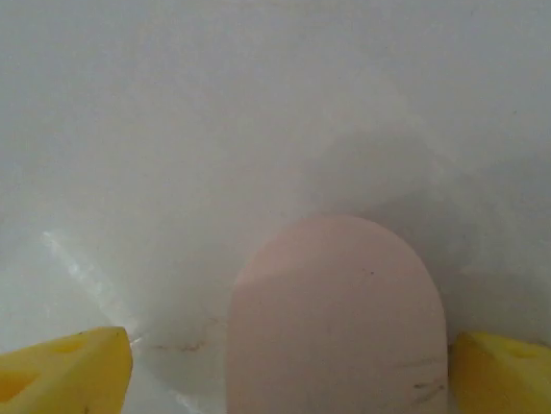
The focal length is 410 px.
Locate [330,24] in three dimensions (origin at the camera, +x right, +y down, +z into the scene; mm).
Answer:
(13, -42, 92)

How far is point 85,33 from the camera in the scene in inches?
4.11

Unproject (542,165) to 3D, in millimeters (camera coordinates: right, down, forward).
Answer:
(57, -9, 85)

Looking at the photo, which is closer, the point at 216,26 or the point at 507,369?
the point at 507,369

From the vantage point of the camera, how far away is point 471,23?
0.09 metres

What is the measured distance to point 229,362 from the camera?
0.08 meters

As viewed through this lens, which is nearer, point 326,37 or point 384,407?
point 384,407

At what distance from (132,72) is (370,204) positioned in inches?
2.64

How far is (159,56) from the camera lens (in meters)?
0.10

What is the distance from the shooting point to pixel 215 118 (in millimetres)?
99

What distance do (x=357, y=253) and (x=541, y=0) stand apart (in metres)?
0.07

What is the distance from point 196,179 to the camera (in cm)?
10.1

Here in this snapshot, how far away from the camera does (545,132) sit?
0.09 meters

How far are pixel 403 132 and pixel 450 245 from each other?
0.03m

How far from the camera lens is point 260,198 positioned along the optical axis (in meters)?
0.10

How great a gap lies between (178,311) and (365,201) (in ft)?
0.18

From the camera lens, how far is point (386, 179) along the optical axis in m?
0.09

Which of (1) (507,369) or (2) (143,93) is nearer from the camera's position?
(1) (507,369)

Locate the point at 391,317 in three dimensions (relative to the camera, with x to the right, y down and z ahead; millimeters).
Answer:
(21, 20, 73)

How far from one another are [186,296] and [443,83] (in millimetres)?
78

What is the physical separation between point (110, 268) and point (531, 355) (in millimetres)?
97
